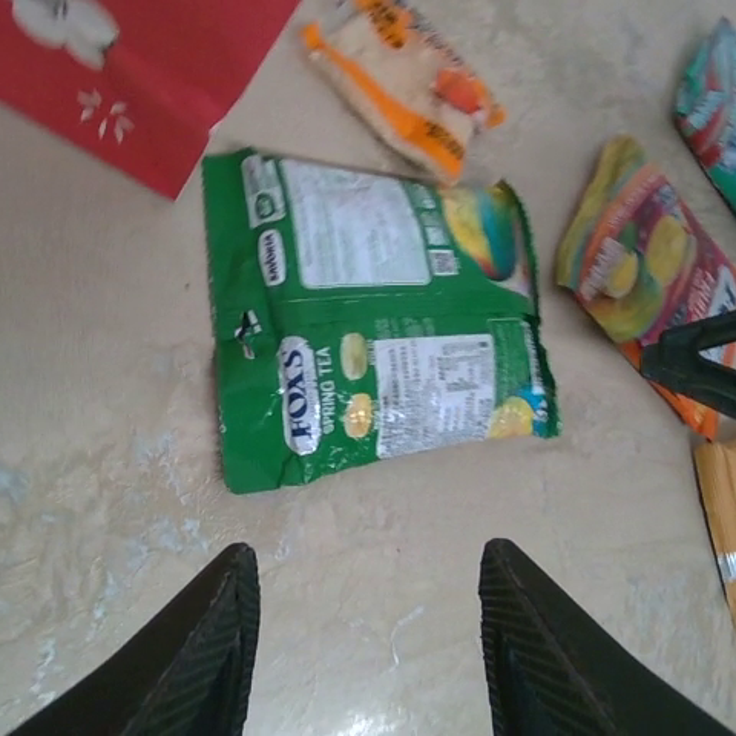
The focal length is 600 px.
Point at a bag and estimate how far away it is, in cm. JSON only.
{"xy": [128, 77], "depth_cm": 17.4}
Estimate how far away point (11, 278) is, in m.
0.198
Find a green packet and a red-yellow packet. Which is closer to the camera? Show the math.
Green packet: at (376, 298), depth ≈ 24.2 cm
Red-yellow packet: at (379, 52), depth ≈ 28.8 cm
Depths: 24.2 < 28.8
Closer to the camera: green packet
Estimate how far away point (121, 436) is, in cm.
20.8
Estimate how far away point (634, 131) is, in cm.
41.7
